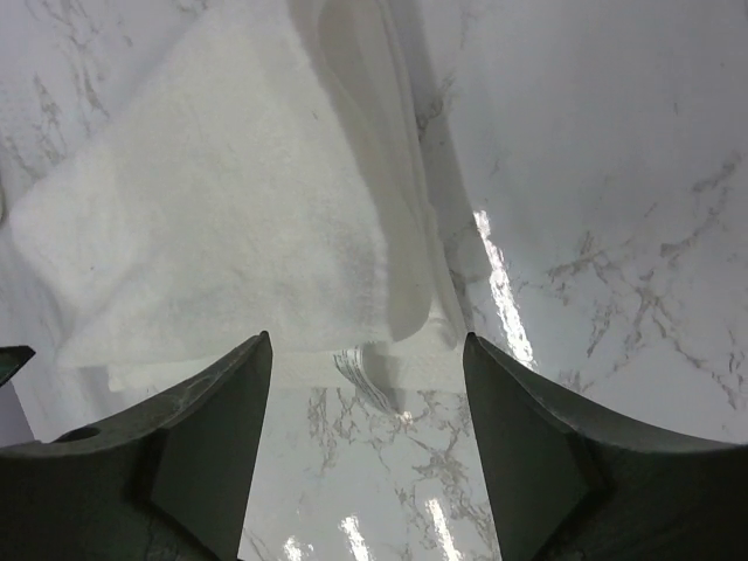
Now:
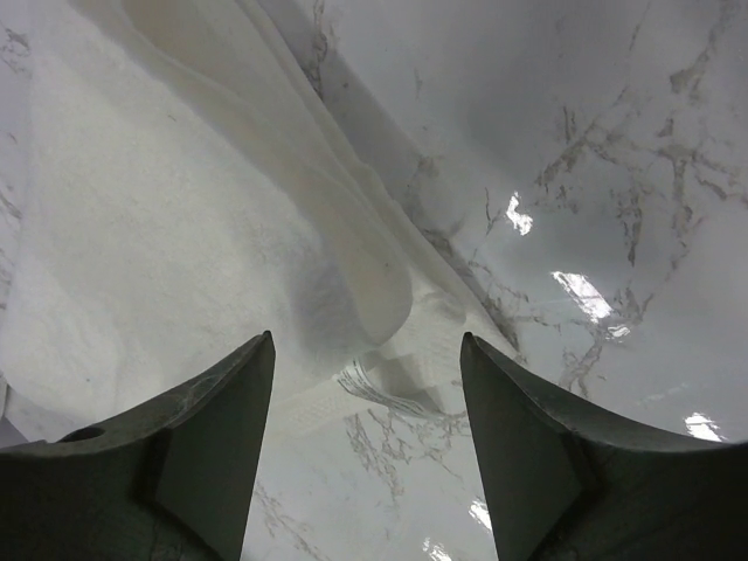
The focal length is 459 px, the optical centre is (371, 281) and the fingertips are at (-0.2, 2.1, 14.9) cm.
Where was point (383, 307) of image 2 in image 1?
[406, 313]
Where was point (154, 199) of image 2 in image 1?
[250, 155]
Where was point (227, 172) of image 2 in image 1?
[331, 166]
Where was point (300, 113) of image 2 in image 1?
[402, 149]
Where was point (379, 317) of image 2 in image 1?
[400, 320]
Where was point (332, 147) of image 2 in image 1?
[412, 182]
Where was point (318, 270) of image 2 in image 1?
[370, 267]
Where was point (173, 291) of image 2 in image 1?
[226, 230]
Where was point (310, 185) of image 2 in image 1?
[391, 205]
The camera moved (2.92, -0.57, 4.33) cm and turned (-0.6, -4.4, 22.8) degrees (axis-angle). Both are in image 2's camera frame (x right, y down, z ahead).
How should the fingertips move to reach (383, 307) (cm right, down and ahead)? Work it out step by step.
Match in image 1: (406, 313)
Lens distortion: small
With the camera's turn undone = (406, 313) rotated by (0.6, 4.4, -22.8) degrees = (450, 285)
Shift in x = 450 - 383 = 67 px
Pixels from centre = 450 - 371 = 79 px
Depth = (focal length · move right - pixels from centre · move ahead) / shift = (459 · 2.92 - 79 · 4.33) / 67 = (1340.28 - 342.07) / 67 = 998.21 / 67 = 14.9 cm
Right of the camera = (x - centre x) · depth / focal length = (383 - 371) · 14.9 / 459 = 0.4 cm
Down from the camera = (y - centre y) · depth / focal length = (307 - 281) · 14.9 / 459 = 0.8 cm
Offset = (right, down, depth) - fingertips = (0.4, 0.8, 14.9) - (-0.2, 2.1, 14.9) = (0.6, -1.3, 0.0) cm
Would closing now pinch that exact spot? maybe
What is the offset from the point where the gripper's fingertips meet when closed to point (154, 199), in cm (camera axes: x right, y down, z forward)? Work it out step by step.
Match in image 1: (250, 155)
Lens distortion: small
With the camera's turn undone = (250, 155) rotated by (0.6, 4.4, -22.8) degrees = (247, 202)
Shift in x = 247 - 154 = 93 px
Pixels from centre = 247 - 371 = -124 px
Depth = (focal length · move right - pixels from centre · move ahead) / shift = (459 · 2.92 - (-124) · 4.33) / 93 = (1340.28 - (-536.92)) / 93 = 1877.2 / 93 = 20.2 cm
Right of the camera ≈ -9.7 cm
Down from the camera ≈ -3.7 cm
Offset = (right, down, depth) - fingertips = (-9.7, -3.7, 20.2) - (-0.2, 2.1, 14.9) = (-9.5, -5.8, 5.3) cm
Would closing now pinch that exact spot? no
